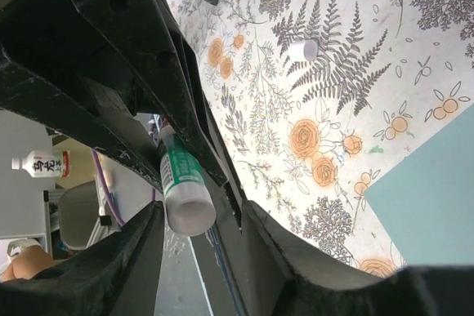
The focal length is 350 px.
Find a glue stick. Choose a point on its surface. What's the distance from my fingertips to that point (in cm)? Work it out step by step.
Where the fingertips would meet: at (202, 207), depth: about 14.9 cm
Glue stick: at (190, 211), depth: about 14.1 cm
Forward = object depth - fingertip depth = 14.1 - 14.9 = -0.8 cm
Right of the fingertips: about -0.5 cm
Down from the fingertips: about 0.0 cm
Straight-line distance = sqrt(forward^2 + right^2 + down^2) = sqrt((-0.8)^2 + (-0.5)^2 + 0.0^2) = 0.9 cm
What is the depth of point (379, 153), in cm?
28.5
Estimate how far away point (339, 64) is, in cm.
32.0
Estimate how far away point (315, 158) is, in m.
0.341
